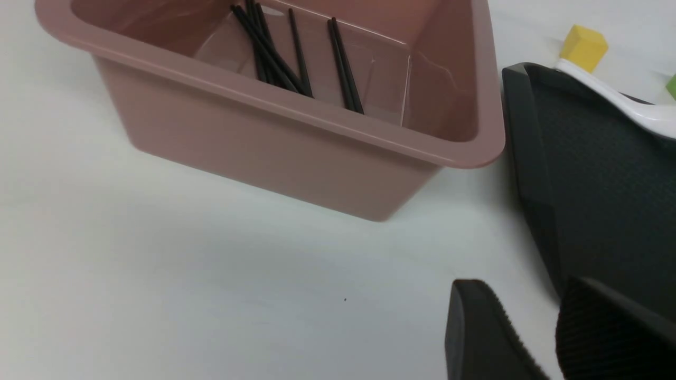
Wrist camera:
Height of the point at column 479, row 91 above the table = 85 mm
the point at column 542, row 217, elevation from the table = 21 mm
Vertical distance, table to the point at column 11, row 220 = 0 mm
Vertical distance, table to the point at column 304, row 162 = 40 mm
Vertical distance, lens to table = 207 mm
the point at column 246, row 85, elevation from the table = 83 mm
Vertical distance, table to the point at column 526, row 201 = 25 mm
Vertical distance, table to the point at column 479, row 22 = 88 mm
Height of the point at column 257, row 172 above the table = 17 mm
